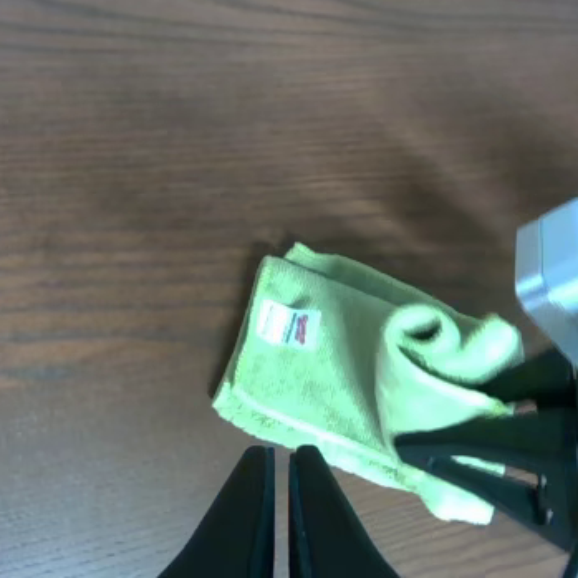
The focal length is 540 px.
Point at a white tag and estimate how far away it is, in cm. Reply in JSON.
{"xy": [290, 327], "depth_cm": 28.7}
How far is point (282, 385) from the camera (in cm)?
27.7
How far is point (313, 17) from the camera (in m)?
0.38
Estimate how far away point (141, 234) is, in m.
0.31
